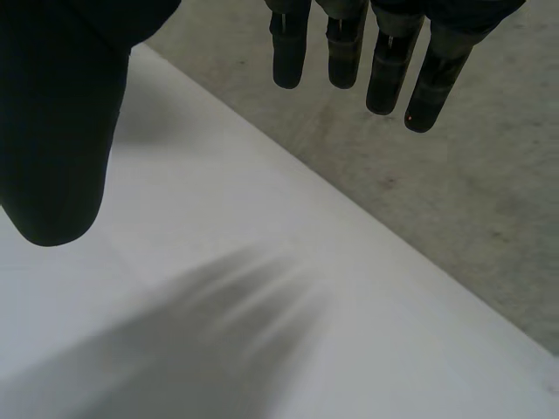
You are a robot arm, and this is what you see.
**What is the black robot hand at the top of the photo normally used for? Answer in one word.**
Grasping

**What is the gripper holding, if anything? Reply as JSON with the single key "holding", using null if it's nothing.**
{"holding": null}

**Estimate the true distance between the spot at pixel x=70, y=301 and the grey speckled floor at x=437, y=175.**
0.592m

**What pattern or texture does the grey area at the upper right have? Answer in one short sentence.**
It has a mottled, uneven pattern of lighter and darker patches.

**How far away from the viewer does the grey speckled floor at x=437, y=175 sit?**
0.625m

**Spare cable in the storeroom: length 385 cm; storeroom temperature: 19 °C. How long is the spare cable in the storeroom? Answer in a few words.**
385 cm

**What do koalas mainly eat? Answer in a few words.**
Eucalyptus leaves

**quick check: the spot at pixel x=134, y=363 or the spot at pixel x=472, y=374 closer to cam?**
the spot at pixel x=134, y=363

